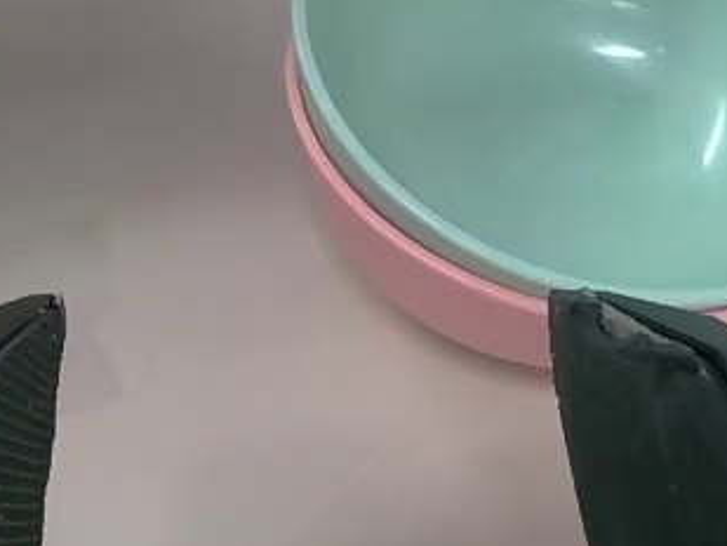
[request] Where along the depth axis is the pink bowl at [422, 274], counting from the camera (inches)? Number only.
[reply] 8.0
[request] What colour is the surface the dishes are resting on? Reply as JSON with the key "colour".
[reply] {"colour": "light greyish pink"}
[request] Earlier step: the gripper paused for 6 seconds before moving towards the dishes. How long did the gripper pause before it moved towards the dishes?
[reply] It paused for 6 seconds.
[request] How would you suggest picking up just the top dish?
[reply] Grip its rim and lift straight up
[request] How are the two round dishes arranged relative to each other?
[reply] One stacked inside the other
